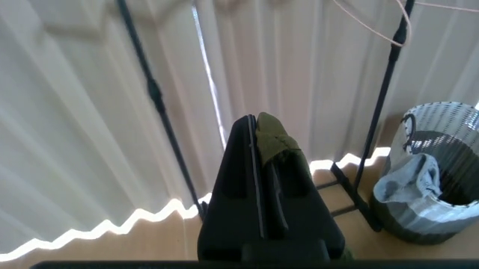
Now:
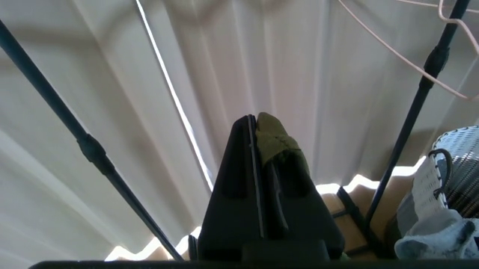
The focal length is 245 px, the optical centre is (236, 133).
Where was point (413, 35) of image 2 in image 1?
[386, 27]
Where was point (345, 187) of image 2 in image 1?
[337, 163]
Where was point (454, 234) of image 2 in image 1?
[413, 167]
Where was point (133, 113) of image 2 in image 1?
[171, 81]
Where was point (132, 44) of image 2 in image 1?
[181, 23]
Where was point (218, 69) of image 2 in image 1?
[239, 48]
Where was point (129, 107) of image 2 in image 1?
[169, 76]
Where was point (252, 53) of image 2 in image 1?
[265, 35]
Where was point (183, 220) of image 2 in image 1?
[199, 186]
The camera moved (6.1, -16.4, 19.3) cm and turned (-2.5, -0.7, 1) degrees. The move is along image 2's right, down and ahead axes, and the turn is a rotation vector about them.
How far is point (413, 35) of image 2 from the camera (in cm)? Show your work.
Same point in image 1: (386, 27)
Lens distortion: small
Without the rotation = (386, 27) rotated by (2.5, 0.7, -1) degrees = (391, 10)
Shift in y = 10 - 35 = -25 px
Pixels from centre = 10 - 133 = -123 px
Depth = (focal length * move down - pixels from centre * move ahead) / shift = (245 * (-16.4) - (-123) * 19.3) / (-25) = (-4018 - (-2373.9)) / (-25) = -1644.1 / (-25) = 65.8 cm
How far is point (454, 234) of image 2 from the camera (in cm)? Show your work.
Same point in image 1: (413, 167)
Lens distortion: too large to triangulate
Estimated depth: about 54.3 cm
